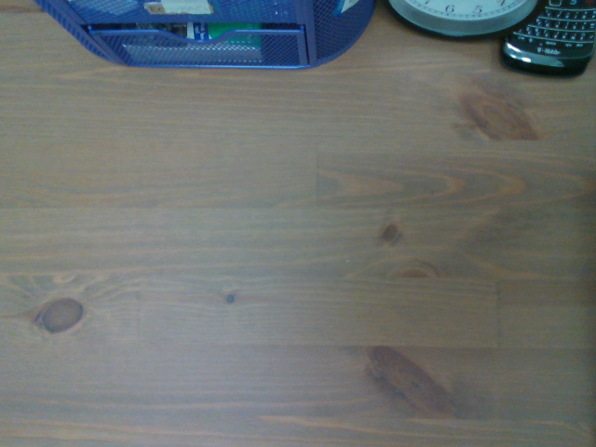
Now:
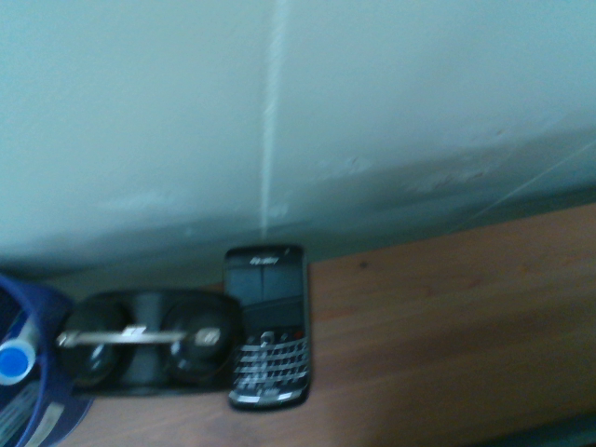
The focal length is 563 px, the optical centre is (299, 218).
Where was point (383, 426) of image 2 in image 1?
out of view
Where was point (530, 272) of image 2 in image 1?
out of view
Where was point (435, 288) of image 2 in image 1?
out of view
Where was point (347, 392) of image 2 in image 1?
out of view
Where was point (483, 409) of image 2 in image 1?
out of view
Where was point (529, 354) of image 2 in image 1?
out of view
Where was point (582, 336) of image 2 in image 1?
out of view
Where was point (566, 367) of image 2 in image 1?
out of view
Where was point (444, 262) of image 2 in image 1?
out of view
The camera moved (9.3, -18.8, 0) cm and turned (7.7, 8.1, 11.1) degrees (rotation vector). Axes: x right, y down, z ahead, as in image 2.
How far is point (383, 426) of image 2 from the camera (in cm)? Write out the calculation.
Same point in image 1: out of view, so can't triangulate
Depth by eye ~ 39.3 cm
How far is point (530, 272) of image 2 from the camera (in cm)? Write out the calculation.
Same point in image 1: out of view, so can't triangulate
Depth by eye ~ 42.1 cm
